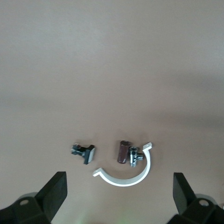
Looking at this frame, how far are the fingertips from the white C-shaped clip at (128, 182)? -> The Euclidean distance from the gripper fingertips to the white C-shaped clip at (128, 182) is 415 mm.
